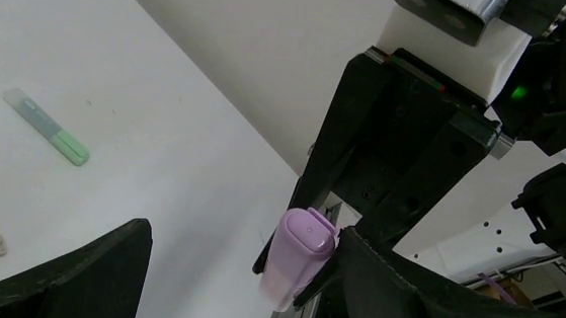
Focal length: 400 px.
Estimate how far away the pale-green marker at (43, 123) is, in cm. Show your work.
Physical size ≈ 12.5 cm
Edges: (7, 90), (85, 161)
Apparent size = √((85 - 7)² + (161 - 90)²) = 105 px
Depth = focal length × physical size / apparent size = 400 × 12.5 / 105 = 47.6 cm
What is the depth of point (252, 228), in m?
0.655
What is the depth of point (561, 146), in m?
0.261
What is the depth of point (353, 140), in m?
0.198
